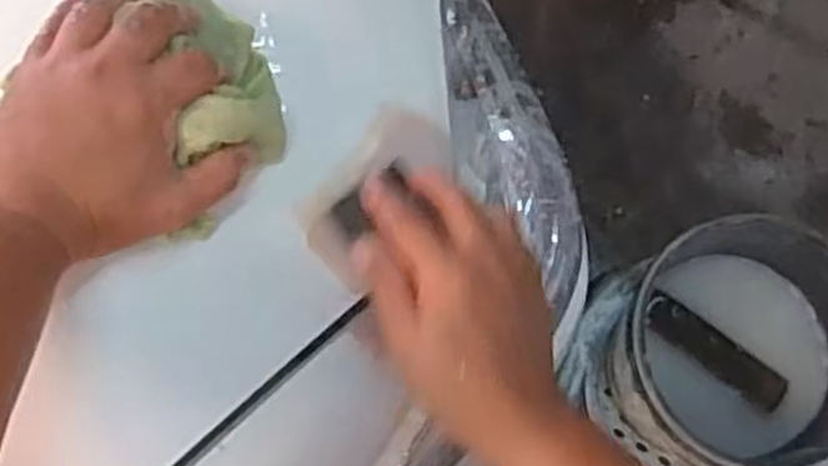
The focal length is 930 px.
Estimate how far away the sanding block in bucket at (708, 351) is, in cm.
92.8
